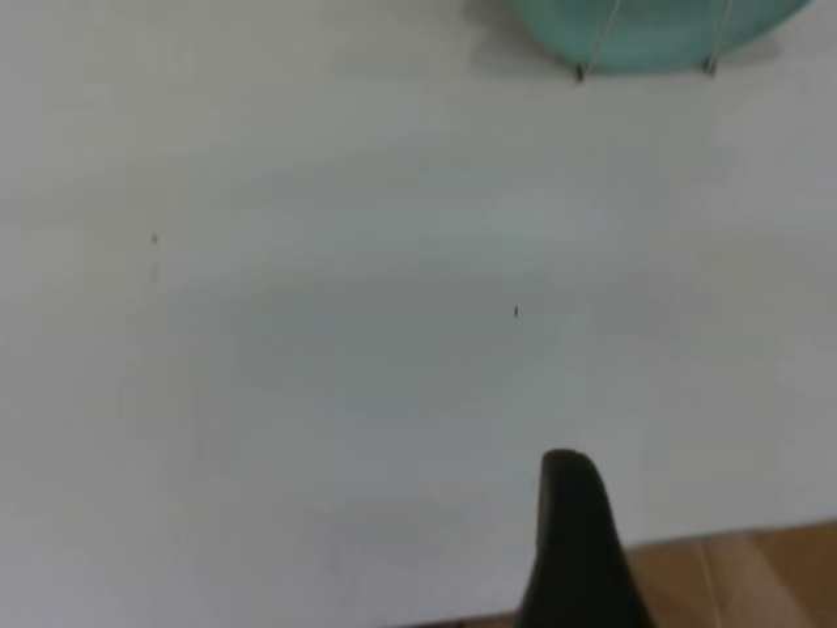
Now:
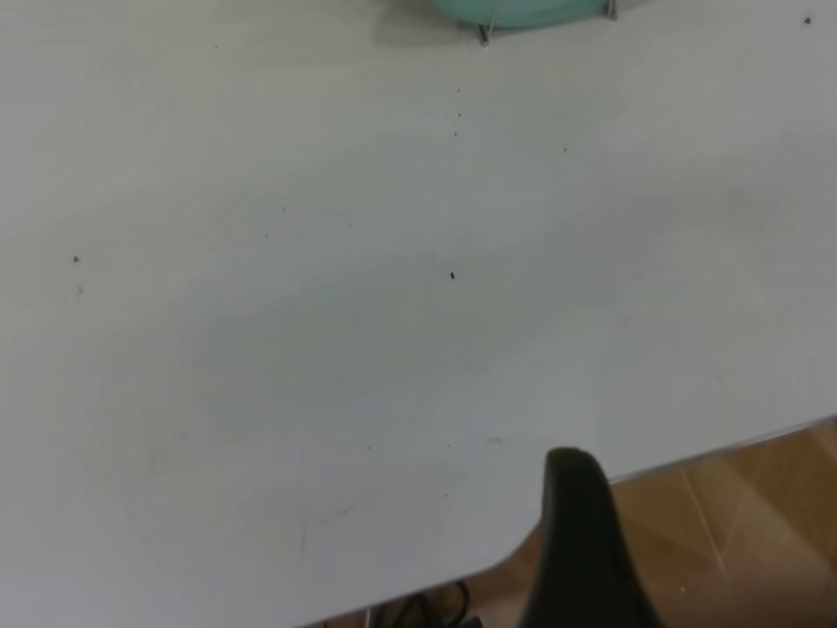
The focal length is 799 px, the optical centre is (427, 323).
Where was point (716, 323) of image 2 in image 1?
[772, 397]
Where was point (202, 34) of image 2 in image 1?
[303, 33]
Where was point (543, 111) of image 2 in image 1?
[628, 158]
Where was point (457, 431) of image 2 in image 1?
[498, 464]
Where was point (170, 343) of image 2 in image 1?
[231, 333]
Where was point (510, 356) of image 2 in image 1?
[561, 398]
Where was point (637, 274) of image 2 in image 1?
[700, 335]
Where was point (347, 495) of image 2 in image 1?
[381, 510]
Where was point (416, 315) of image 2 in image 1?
[474, 343]
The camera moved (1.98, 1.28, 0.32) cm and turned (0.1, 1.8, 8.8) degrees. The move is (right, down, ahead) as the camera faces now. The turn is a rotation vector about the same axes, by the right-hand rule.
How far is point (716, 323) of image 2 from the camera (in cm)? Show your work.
Same point in image 1: (772, 397)
Lens distortion: small
Without the rotation = (772, 397) rotated by (-0.1, -1.8, -8.8) degrees = (750, 346)
Shift in x = 750 − 716 = 34 px
Pixels from centre = 750 − 427 = 323 px
Depth = (focal length × move right − pixels from centre × move ahead) ÷ shift = (799 × 1.98 − 323 × 0.32) ÷ 34 = (1582.02 − 103.36) ÷ 34 = 1478.66 ÷ 34 = 43.5 cm
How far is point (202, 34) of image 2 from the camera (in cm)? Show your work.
Same point in image 1: (303, 33)
Lens distortion: small
Without the rotation = (303, 33) rotated by (-0.1, -1.8, -8.8) degrees = (234, 57)
Shift in x = 234 − 202 = 32 px
Pixels from centre = 234 − 427 = -193 px
Depth = (focal length × move right − pixels from centre × move ahead) ÷ shift = (799 × 1.98 − (-193) × 0.32) ÷ 32 = (1582.02 − (-61.76)) ÷ 32 = 1643.78 ÷ 32 = 51.4 cm
